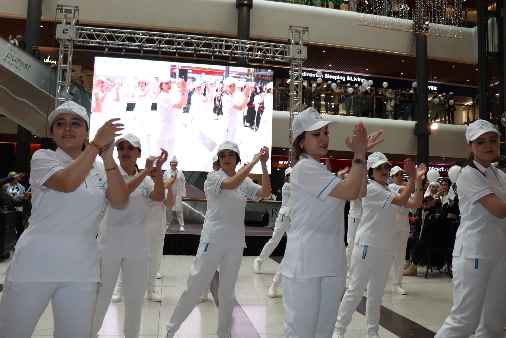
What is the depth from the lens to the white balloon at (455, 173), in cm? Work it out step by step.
Edges: (458, 165), (451, 182)
True size across the view ≈ 31.9 cm
Apparent size = √((458 - 451)² + (182 - 165)²) = 18 px
Focal length ≈ 390 px
Depth = focal length × true size / apparent size = 390 × 31.9 / 18 = 691.2 cm
